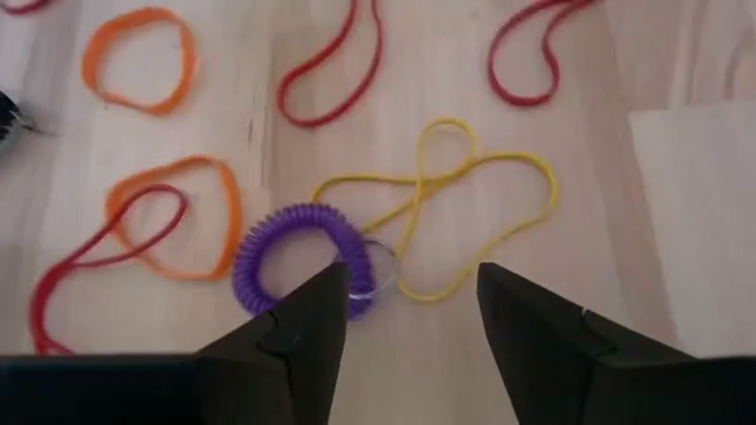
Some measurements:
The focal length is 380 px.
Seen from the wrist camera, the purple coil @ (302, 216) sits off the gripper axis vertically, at 0.5 centimetres up.
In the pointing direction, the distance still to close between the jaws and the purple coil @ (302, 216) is 4.1 centimetres.
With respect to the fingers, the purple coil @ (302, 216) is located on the left.
